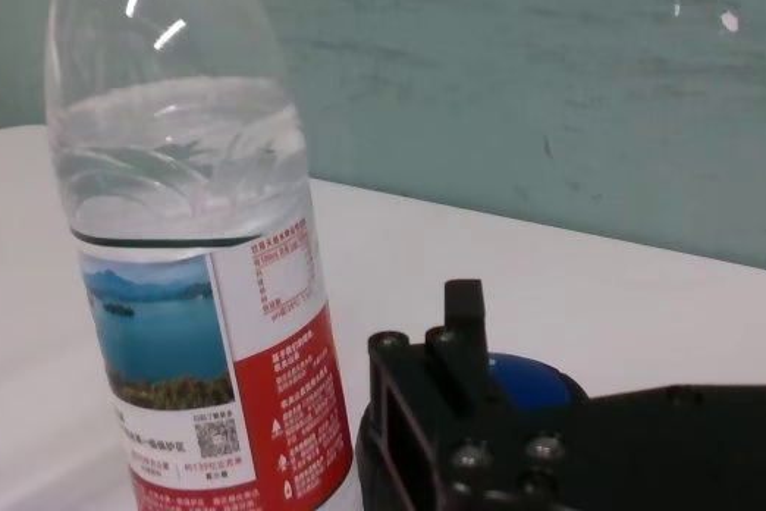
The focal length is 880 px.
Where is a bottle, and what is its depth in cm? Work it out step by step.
Pixel: (178, 144)
Opposite edges: (57, 181), (304, 143)
Size in the image = √((304 − 57)² + (181 − 143)²) = 250 px
Real size ≈ 6.2 cm
Depth = focal length × real size / size in the image = 880 × 6.2 / 250 = 21.8 cm
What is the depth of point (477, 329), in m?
0.154
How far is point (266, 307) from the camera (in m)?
0.228
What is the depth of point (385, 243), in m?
0.526
